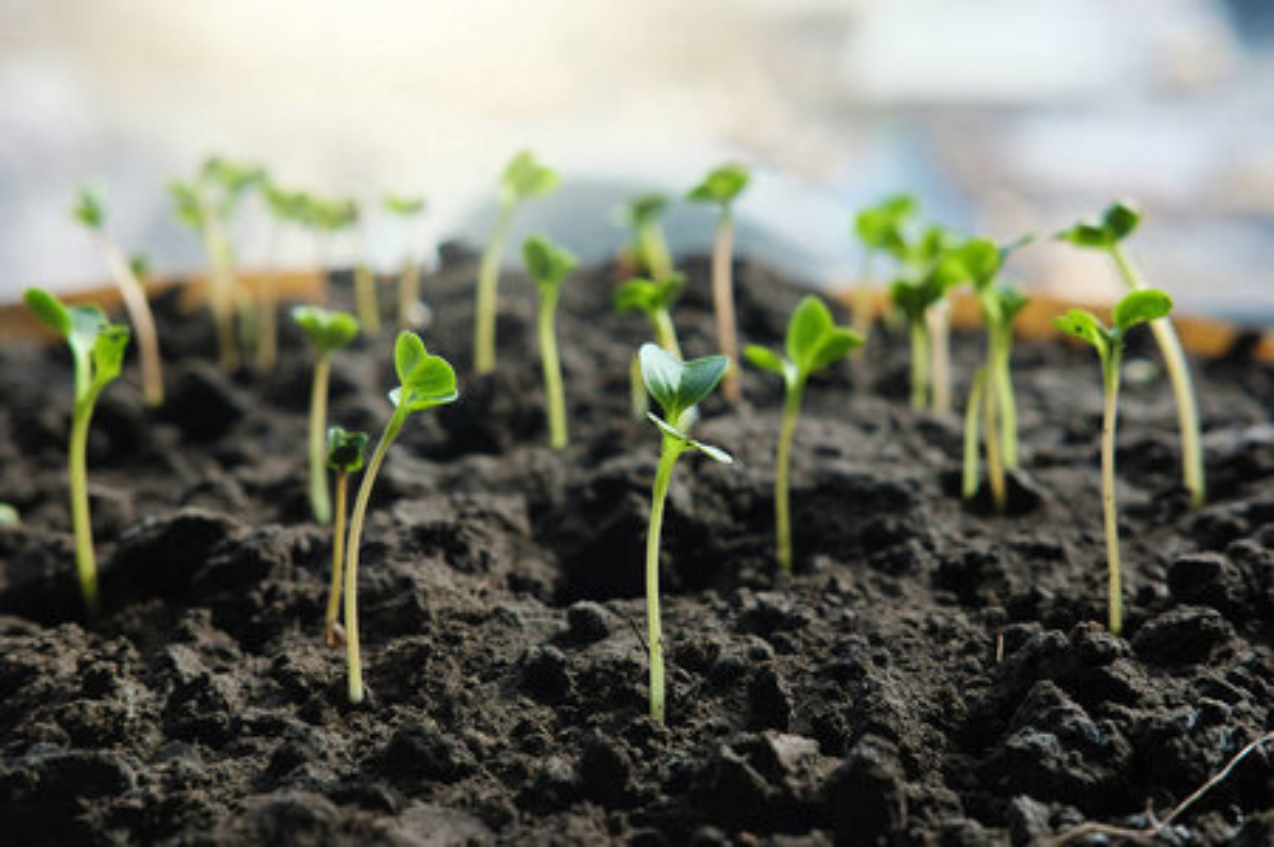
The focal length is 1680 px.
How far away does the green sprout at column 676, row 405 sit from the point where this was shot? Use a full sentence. Seen from the camera, the green sprout at column 676, row 405 lies at a depth of 25.2 cm.
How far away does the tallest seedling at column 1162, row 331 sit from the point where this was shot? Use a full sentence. Seen from the camera, the tallest seedling at column 1162, row 331 lies at a depth of 31.7 cm.
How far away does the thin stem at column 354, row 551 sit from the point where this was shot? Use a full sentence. Seen from the camera, the thin stem at column 354, row 551 lies at a depth of 26.1 cm.
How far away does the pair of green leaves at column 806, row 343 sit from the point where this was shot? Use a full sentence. Seen from the camera, the pair of green leaves at column 806, row 343 lies at a depth of 29.3 cm.
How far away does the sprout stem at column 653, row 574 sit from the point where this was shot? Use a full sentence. Seen from the camera, the sprout stem at column 653, row 574 lies at a depth of 25.3 cm.
